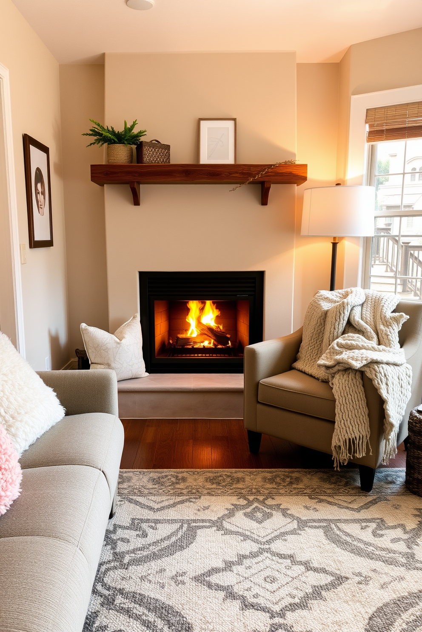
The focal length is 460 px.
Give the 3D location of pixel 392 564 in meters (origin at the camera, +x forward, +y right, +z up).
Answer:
(1.69, 0.66, -0.90)

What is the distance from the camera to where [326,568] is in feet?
5.43

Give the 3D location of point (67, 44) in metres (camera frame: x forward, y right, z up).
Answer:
(3.21, -0.99, 1.88)

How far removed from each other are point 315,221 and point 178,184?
102 centimetres

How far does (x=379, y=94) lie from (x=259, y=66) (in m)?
0.87

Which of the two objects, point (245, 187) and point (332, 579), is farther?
point (245, 187)

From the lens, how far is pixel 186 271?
11.5ft

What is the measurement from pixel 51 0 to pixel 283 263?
220 centimetres

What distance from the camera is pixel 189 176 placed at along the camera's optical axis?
3.16 m

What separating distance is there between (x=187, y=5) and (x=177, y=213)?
1286 mm

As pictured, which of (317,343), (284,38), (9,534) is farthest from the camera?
(284,38)

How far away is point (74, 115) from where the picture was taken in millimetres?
3592

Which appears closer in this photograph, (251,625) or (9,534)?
(9,534)

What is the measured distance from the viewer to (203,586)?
1.56 metres

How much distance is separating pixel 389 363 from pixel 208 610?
4.25 feet

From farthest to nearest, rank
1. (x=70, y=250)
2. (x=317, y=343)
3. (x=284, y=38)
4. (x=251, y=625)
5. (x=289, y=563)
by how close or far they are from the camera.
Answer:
(x=70, y=250) > (x=284, y=38) > (x=317, y=343) > (x=289, y=563) > (x=251, y=625)

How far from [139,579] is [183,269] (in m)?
2.28

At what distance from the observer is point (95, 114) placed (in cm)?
358

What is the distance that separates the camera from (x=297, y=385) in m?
2.39

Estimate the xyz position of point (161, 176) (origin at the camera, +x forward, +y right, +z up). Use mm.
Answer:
(3168, -335, 951)

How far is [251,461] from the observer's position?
2.52 m

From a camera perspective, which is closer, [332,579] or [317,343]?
[332,579]

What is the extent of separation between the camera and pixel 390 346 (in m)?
2.38
